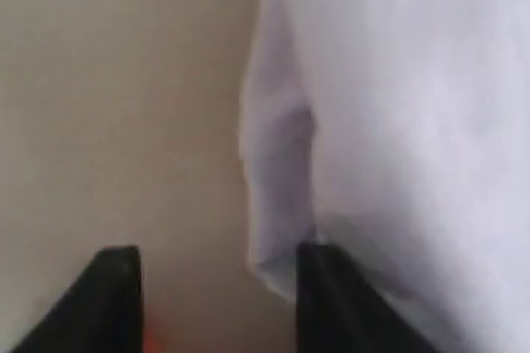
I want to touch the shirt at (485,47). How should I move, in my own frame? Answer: That's 1.9 inches to the right, 1.3 inches up and 1.1 inches forward.
